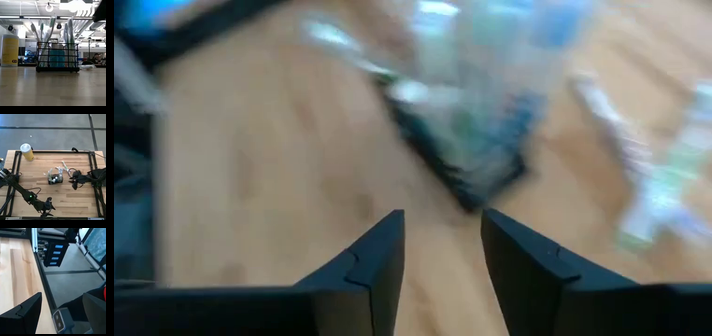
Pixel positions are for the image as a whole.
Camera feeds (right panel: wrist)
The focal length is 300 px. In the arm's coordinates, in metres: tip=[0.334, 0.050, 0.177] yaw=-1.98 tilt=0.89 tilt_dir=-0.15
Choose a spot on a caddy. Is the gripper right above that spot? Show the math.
Caddy: at (473, 154)
Where the gripper would land: (495, 283)
Offset right in the picture ≈ 0.002 m
Offset up in the picture ≈ 0.075 m
Picture right, in the arm's axes = (cos(yaw), sin(yaw)) = (cos(-1.98), sin(-1.98)) = (-0.398, -0.917)
Picture up, in the arm's axes = (-sin(yaw), cos(yaw)) = (0.917, -0.398)
Move = offset right × picture right + offset up × picture up = 0.002 × (-0.398, -0.917) + 0.075 × (0.917, -0.398) = (0.068, -0.032) m
Target = tip + move = (0.334, 0.050) + (0.068, -0.032) = (0.402, 0.018) m
Length of the move = √(0.068² + (-0.032)²) = 0.075 m
Lined up (within 0.02 m)? 0.075 ≥ 0.02, so no
